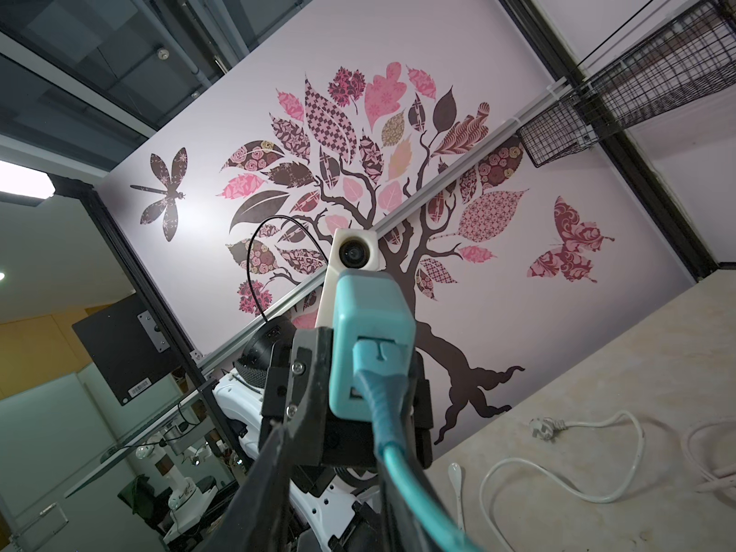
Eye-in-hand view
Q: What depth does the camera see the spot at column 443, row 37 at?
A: 70 cm
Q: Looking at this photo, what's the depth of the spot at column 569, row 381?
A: 65 cm
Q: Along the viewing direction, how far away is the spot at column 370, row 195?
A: 71 cm
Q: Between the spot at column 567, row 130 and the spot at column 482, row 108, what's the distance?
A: 17 cm
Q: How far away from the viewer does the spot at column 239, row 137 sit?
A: 70 cm
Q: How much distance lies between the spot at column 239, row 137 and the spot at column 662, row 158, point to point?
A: 89 cm
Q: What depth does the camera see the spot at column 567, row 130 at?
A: 68 cm
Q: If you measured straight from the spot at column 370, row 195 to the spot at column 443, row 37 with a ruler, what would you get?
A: 37 cm
